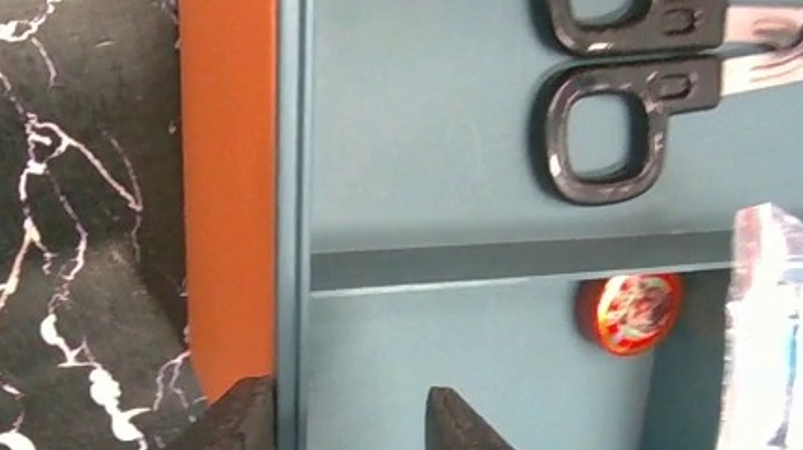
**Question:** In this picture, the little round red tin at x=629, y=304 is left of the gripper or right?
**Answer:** right

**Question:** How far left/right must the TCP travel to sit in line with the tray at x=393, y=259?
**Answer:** right: 10 mm

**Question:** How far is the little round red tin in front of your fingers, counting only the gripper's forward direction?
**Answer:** 46 mm

